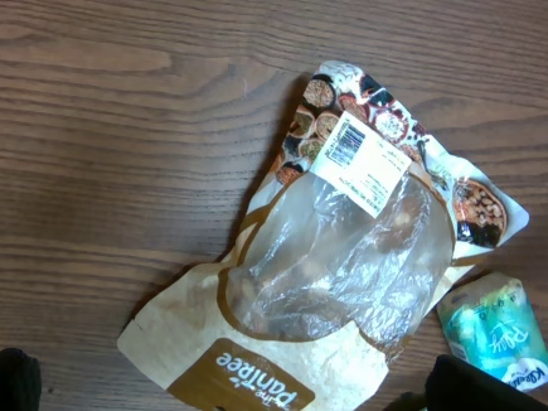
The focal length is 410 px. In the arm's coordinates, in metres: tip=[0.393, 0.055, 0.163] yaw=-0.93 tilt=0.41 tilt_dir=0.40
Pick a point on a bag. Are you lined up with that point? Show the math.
Bag: at (268, 338)
Where the gripper would land: (201, 266)
Error right in the image ~ 0.034 m
Error up in the image ~ -0.033 m
Image right, in the arm's axes = (cos(yaw), sin(yaw)) = (cos(-0.93), sin(-0.93)) = (0.598, -0.802)
Image up, in the arm's axes = (-sin(yaw), cos(yaw)) = (0.802, 0.598)
Move = error right * image right + error up * image up = 0.034 * (0.598, -0.802) + (-0.033) * (0.802, 0.598) = (-0.006, -0.047) m
New position = tip + move = (0.393, 0.055) + (-0.006, -0.047) = (0.387, 0.008) m
Length of the move = sqrt((-0.006)**2 + (-0.047)**2) = 0.047 m
Lined up (within 0.02 m)? 0.047 >= 0.02, so no
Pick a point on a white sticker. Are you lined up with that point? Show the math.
White sticker: at (360, 163)
Where the gripper would land: (201, 266)
Error right in the image ~ 0.082 m
Error up in the image ~ 0.061 m
Image right, in the arm's axes = (cos(yaw), sin(yaw)) = (cos(-0.93), sin(-0.93)) = (0.598, -0.802)
Image up, in the arm's axes = (-sin(yaw), cos(yaw)) = (0.802, 0.598)
Move = error right * image right + error up * image up = 0.082 * (0.598, -0.802) + 0.061 * (0.802, 0.598) = (0.098, -0.029) m
New position = tip + move = (0.393, 0.055) + (0.098, -0.029) = (0.491, 0.026) m
Length of the move = sqrt(0.098**2 + (-0.029)**2) = 0.102 m
Lined up (within 0.02 m)? 0.102 >= 0.02, so no
